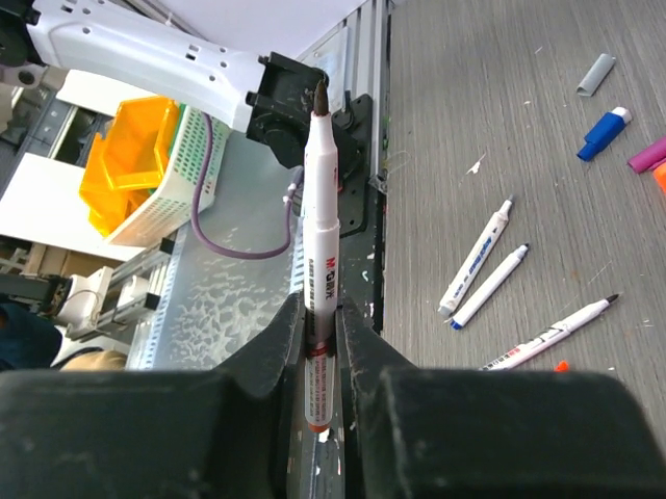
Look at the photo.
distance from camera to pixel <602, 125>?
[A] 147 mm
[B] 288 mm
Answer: [B] 288 mm
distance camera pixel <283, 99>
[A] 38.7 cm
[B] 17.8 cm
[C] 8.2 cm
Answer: [A] 38.7 cm
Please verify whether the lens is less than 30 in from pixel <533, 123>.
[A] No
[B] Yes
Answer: [B] Yes
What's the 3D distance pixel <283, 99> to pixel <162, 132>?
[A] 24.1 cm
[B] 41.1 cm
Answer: [B] 41.1 cm
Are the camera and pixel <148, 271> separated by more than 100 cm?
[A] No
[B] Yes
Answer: [A] No
